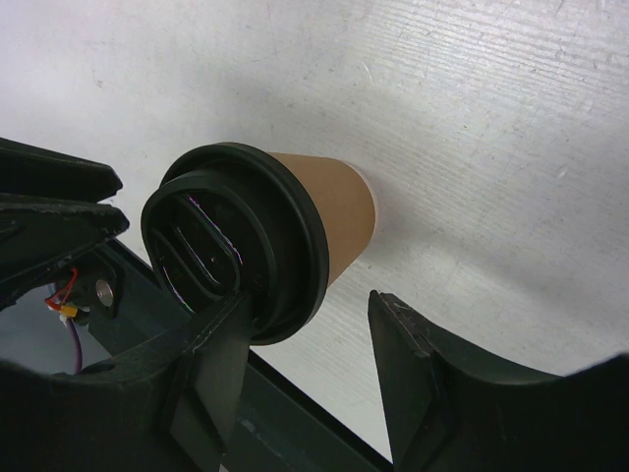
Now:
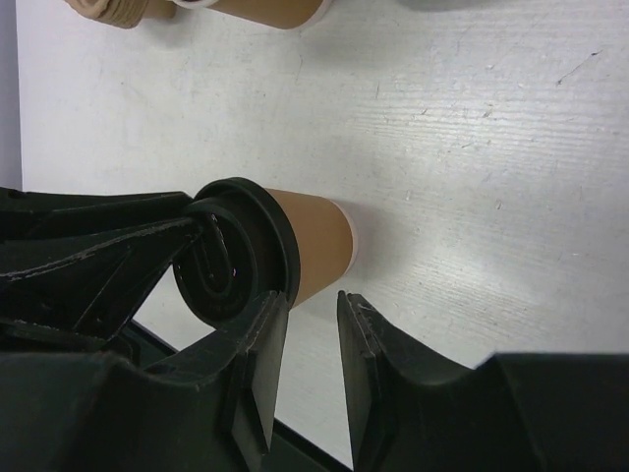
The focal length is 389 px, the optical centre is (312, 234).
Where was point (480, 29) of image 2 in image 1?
out of view
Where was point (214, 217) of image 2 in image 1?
moved
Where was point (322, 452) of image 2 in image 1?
[348, 431]
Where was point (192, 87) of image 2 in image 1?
out of view
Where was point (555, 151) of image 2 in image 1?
out of view
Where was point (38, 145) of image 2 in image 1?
out of view
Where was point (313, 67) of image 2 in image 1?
out of view
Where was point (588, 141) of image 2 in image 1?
out of view
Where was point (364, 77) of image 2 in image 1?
out of view
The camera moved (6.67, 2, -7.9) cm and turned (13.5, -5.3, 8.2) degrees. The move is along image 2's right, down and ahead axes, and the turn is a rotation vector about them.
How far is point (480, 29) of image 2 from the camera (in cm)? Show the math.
In image 1: out of view, so can't triangulate
Estimated depth: about 21.3 cm
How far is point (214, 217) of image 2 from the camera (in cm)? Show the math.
In image 1: it moved, so can't triangulate
Estimated depth: about 19.5 cm
